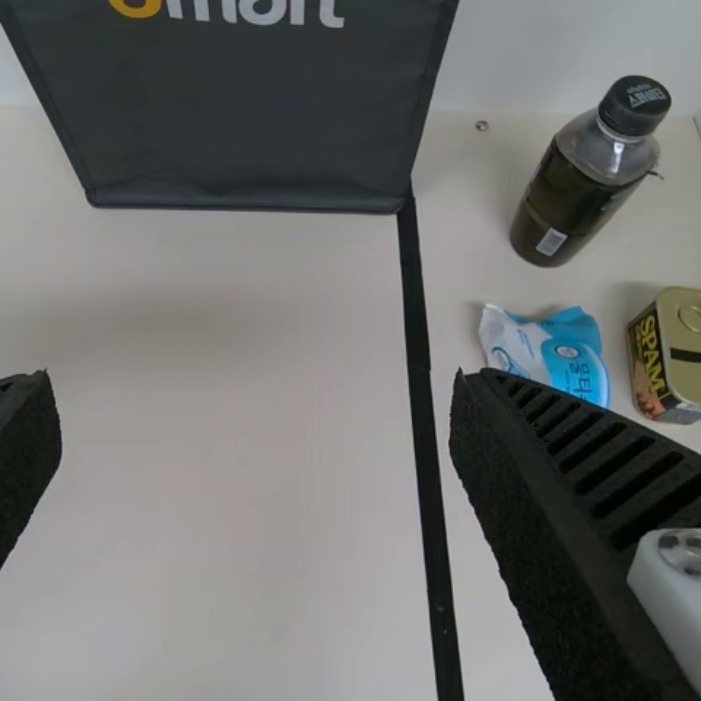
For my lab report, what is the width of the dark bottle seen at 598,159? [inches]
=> About 2.8 in
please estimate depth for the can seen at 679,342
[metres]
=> About 0.433 m
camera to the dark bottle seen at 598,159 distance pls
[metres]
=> About 0.403 m
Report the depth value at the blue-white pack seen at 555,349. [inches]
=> About 16.4 in
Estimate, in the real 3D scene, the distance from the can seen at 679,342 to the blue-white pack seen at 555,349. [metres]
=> About 0.106 m
